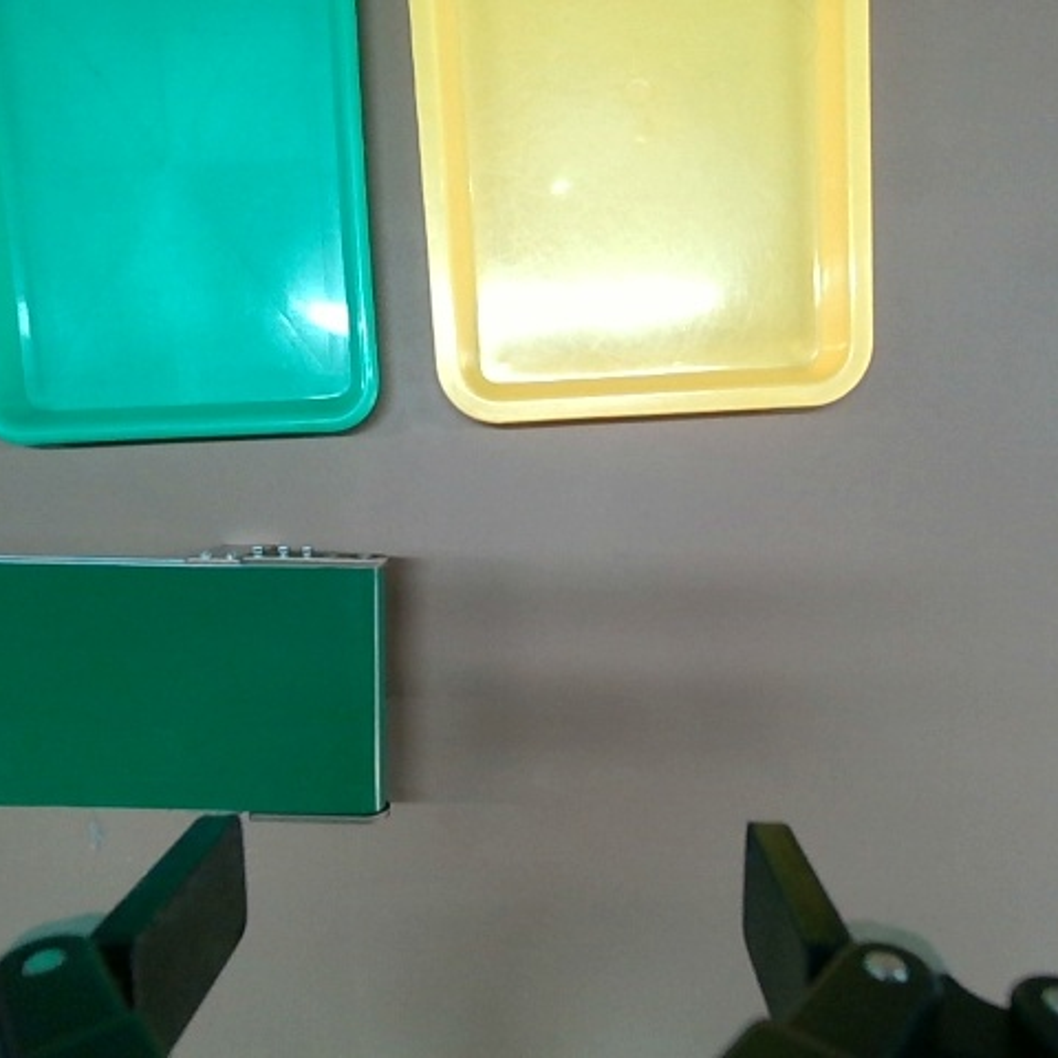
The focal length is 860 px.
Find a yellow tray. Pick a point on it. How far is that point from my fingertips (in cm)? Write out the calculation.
Where the fingertips would meet: at (502, 843), depth: about 16.4 cm
Yellow tray: at (649, 166), depth: about 52.7 cm
Ahead = object depth - fingertip depth = 52.7 - 16.4 = 36.3 cm
Right of the fingertips: about 6.7 cm
Down from the fingertips: about -28.7 cm
Total distance = sqrt(ahead^2 + right^2 + down^2) = sqrt(36.3^2 + 6.7^2 + (-28.7)^2) = 46.8 cm
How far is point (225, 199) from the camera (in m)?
0.530
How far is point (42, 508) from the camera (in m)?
0.555
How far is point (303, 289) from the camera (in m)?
0.537
